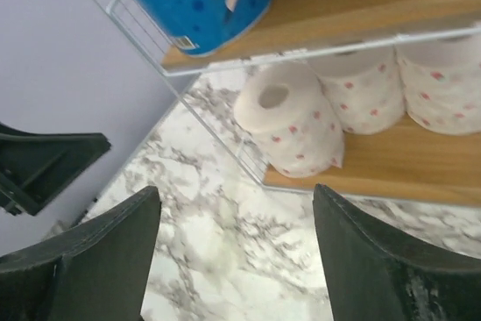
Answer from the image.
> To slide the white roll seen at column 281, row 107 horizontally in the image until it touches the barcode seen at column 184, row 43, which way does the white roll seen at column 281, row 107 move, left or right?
left
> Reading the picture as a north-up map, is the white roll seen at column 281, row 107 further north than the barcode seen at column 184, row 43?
no
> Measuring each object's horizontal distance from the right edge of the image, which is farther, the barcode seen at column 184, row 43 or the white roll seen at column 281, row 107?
the barcode
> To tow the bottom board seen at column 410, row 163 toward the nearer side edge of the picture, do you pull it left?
no
